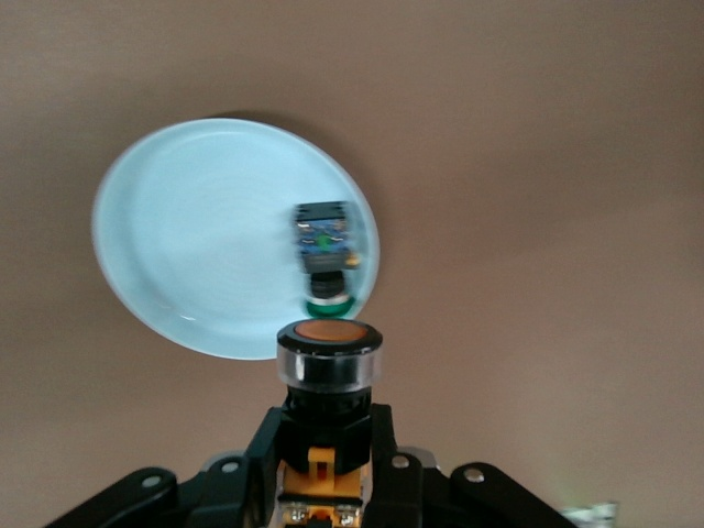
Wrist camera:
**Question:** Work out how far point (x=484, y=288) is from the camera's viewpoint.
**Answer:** 0.339 metres

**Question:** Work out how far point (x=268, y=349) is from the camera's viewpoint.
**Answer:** 0.342 metres

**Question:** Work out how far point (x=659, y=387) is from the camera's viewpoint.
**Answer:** 0.413 metres

